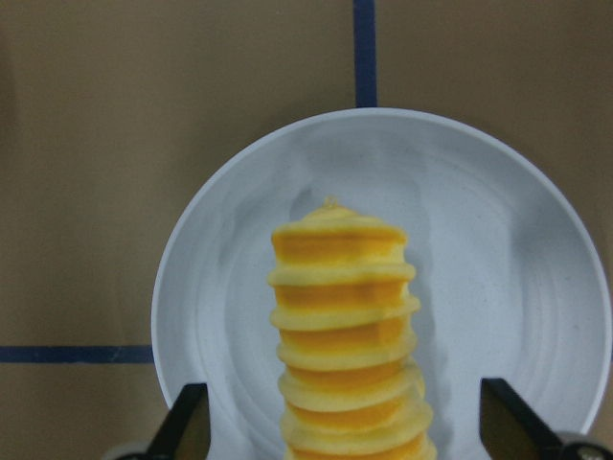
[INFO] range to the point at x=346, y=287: 17.3 centimeters
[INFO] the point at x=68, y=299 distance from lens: 23.8 centimeters
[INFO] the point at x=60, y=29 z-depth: 21.9 centimeters
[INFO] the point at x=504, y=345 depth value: 21.1 centimeters
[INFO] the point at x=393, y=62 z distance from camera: 20.2 centimeters
